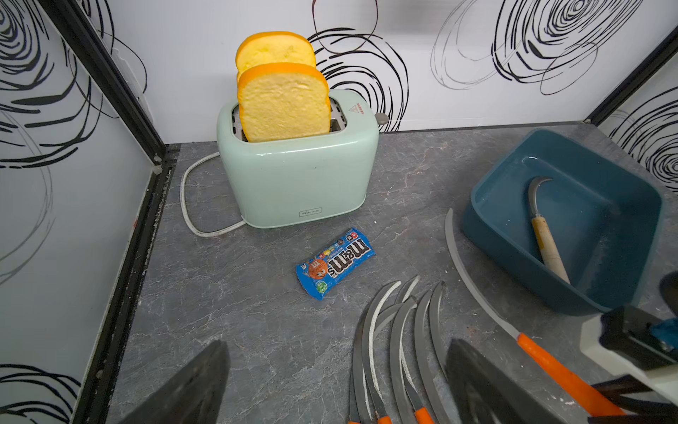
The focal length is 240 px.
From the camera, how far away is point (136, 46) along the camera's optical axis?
0.41m

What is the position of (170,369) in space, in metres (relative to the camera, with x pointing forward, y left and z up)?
(0.297, 0.208, -0.183)

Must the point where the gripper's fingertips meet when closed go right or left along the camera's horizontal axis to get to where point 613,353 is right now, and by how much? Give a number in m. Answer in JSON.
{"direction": "right", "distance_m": 0.214}

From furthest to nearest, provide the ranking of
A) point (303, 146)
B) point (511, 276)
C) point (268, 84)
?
point (511, 276), point (303, 146), point (268, 84)

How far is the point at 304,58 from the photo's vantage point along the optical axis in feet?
0.97

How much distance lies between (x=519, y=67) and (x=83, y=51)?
2.792ft

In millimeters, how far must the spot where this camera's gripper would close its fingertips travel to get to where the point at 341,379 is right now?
257

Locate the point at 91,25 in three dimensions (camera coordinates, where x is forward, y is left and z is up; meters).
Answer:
(0.366, 0.378, 0.272)

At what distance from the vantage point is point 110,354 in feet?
1.08

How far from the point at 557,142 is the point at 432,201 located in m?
0.32

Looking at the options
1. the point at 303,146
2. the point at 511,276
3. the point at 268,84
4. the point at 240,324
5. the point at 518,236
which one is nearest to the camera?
the point at 268,84

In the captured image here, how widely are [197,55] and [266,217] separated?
31.9 cm

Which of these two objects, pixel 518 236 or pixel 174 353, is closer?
pixel 174 353

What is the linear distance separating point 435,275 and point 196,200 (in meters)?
0.44

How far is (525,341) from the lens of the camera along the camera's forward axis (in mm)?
260

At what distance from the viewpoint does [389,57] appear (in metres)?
0.50

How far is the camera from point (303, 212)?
0.39m

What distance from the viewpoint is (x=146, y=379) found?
28.9 centimetres

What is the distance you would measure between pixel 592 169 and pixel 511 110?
23.6 cm

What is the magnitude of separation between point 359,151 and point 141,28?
42.1 centimetres

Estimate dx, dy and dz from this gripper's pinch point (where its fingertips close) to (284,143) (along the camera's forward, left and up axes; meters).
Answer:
(0.199, 0.066, 0.132)

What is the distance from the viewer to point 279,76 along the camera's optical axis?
0.779 ft

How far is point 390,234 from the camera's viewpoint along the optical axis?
0.43 metres

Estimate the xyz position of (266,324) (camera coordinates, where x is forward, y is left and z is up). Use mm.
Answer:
(333, 98, -145)

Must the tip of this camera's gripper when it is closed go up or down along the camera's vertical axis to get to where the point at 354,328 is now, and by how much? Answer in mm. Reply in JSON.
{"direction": "down", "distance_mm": 103}

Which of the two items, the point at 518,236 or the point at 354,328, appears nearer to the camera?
the point at 354,328
